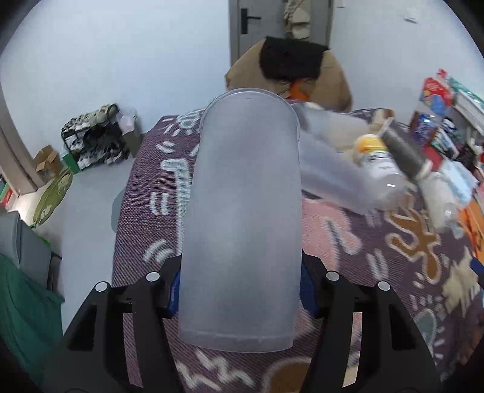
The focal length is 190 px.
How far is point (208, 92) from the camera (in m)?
1.418
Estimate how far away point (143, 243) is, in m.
0.194
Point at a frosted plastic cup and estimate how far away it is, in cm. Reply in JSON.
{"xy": [241, 273], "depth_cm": 7.2}
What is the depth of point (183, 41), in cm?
101.2
